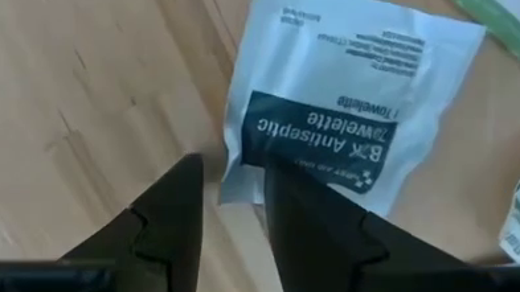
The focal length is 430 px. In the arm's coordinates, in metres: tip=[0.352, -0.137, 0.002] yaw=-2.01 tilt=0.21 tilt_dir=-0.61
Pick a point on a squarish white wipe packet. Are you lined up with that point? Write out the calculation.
Squarish white wipe packet: at (346, 103)
Spot straight below the gripper: (242, 181)
Gap right in the image ~ 0.025 m
Gap up in the image ~ 0.020 m
Image right, in the arm's axes = (cos(yaw), sin(yaw)) = (cos(-2.01), sin(-2.01)) = (-0.425, -0.905)
Image up, in the arm's axes = (-sin(yaw), cos(yaw)) = (0.905, -0.425)
Move = gap right * image right + gap up * image up = 0.025 * (-0.425, -0.905) + 0.020 * (0.905, -0.425) = (0.007, -0.031) m
Target = tip + move = (0.352, -0.137) + (0.007, -0.031) = (0.359, -0.168) m
Distance to move = sqrt(0.007**2 + (-0.031)**2) = 0.032 m
Lined up (within 0.02 m)? 0.032 >= 0.02, so no
